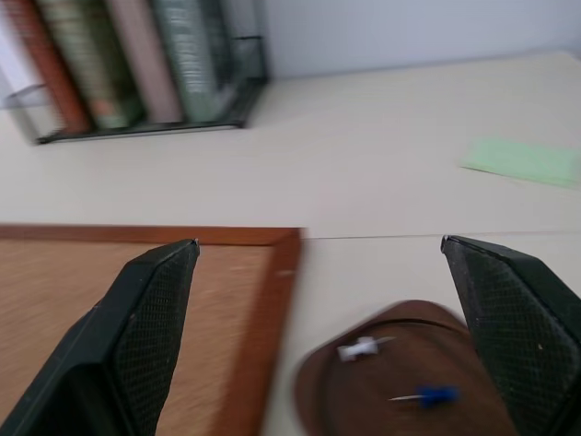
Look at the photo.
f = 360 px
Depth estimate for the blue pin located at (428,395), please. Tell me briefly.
0.148 m or so.
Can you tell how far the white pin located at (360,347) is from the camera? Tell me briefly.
Approximately 0.168 m.
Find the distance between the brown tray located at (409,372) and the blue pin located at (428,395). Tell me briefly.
I get 0.012 m.
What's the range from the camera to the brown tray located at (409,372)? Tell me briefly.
0.158 m, roughly.
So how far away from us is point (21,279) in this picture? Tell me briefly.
Around 0.236 m.
